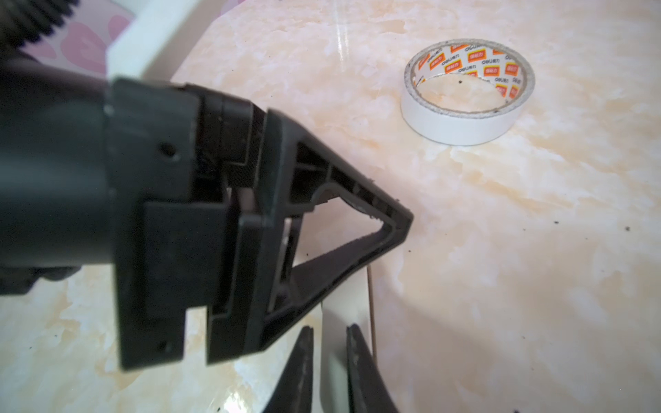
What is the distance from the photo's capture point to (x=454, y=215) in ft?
0.50

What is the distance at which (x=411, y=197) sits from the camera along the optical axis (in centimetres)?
16.4

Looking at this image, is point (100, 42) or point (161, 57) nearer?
point (161, 57)

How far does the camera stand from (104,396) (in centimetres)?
13.7

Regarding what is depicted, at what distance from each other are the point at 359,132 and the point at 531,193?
0.421 ft

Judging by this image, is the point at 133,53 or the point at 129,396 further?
the point at 129,396

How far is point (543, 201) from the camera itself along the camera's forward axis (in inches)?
5.80

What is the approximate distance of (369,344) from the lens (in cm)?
12.2

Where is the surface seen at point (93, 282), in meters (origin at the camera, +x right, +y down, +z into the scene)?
(-0.179, 0.054, 0.175)

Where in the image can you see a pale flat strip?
(339, 300)

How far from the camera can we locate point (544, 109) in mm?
179

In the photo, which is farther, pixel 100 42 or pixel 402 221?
pixel 100 42

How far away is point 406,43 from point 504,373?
0.28 meters

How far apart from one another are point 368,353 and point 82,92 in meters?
0.11

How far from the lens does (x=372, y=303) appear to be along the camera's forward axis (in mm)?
137

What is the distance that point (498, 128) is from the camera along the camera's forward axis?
16.5 centimetres

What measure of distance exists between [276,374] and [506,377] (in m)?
0.12

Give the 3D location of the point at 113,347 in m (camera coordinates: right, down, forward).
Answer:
(-0.140, 0.086, 0.150)
